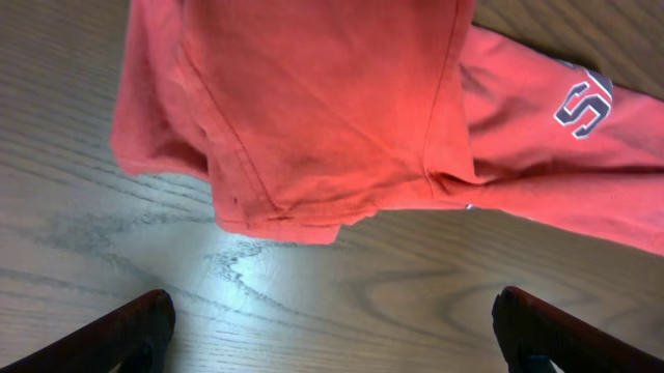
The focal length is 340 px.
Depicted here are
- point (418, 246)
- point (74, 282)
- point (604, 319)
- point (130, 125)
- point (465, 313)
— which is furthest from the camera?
point (604, 319)

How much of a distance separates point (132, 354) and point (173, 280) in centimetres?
18.5

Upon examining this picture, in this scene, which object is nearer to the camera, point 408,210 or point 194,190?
point 194,190

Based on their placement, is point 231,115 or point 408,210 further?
point 408,210

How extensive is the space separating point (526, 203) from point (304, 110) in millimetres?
180

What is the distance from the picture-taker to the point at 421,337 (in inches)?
13.07

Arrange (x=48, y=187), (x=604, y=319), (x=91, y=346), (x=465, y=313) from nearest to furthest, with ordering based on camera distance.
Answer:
(x=91, y=346) < (x=48, y=187) < (x=465, y=313) < (x=604, y=319)

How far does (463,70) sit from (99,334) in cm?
25.0

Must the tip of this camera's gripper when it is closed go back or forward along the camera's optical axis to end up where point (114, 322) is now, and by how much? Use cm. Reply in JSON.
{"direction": "back", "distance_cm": 2.4}

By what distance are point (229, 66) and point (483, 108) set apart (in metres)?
0.185

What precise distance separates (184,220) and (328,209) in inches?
4.02

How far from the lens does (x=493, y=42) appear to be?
9.37 inches

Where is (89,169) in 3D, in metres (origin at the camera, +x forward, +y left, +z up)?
(0.208, 0.152, 0.011)

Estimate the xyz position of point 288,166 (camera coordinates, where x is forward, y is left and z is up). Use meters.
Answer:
(0.206, 0.028, 0.013)

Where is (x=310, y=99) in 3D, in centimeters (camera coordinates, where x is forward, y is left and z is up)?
(19.3, 1.4, 5.0)

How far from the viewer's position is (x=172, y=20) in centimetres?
18.2

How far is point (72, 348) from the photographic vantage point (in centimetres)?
6.0

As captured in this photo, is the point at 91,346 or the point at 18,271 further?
the point at 18,271

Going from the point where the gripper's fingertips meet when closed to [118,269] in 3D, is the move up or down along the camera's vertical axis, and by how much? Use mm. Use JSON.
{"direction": "down", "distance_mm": 25}

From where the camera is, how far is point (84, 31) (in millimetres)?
182

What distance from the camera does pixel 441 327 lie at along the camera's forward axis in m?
0.334

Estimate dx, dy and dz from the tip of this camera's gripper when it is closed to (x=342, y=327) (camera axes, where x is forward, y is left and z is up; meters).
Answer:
(0.208, -0.008, -0.093)

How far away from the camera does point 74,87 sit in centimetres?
19.0

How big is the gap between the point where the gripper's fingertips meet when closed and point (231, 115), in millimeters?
136

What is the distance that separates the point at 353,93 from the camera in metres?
0.193

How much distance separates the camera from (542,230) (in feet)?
1.045

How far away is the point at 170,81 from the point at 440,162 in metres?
0.169
